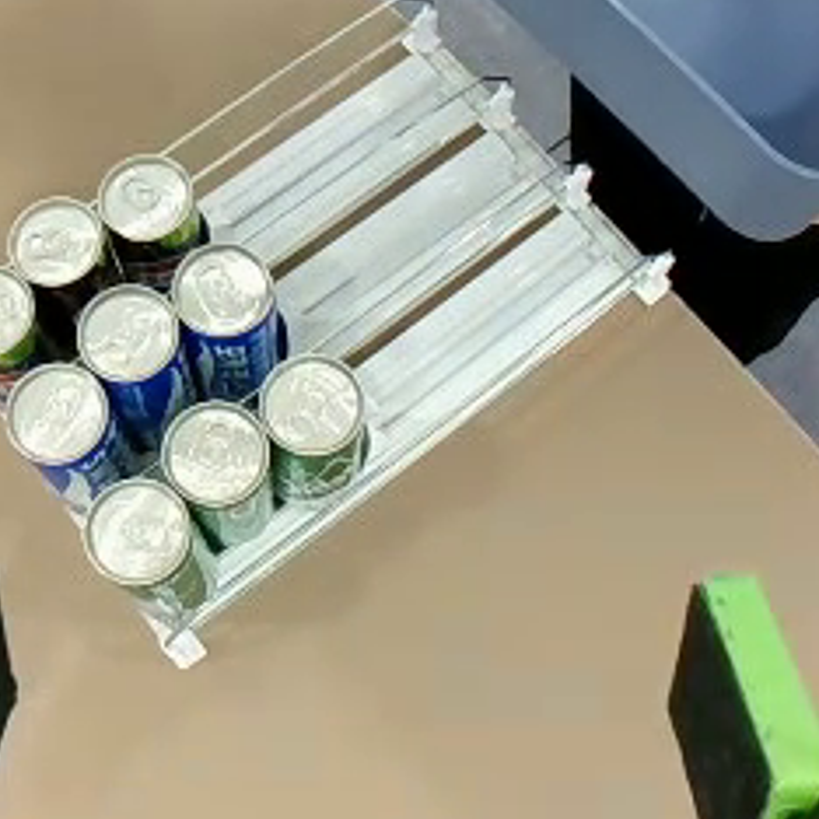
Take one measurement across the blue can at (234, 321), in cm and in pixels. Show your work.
Actual size ≈ 4.5 cm
Opposite edges: (187, 334), (275, 310)
Size in pixels = √((275 − 187)² + (334 − 310)²) = 91 px
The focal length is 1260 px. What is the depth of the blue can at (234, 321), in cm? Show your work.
Depth = focal length × actual size ÷ size in pixels = 1260 × 4.5 ÷ 91 = 62.3 cm
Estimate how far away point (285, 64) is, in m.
0.846
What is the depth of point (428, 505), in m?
0.726
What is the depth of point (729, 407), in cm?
74.6
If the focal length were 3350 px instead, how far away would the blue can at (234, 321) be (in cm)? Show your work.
Depth = focal length × actual size ÷ size in pixels = 3350 × 4.5 ÷ 91 = 165.7 cm
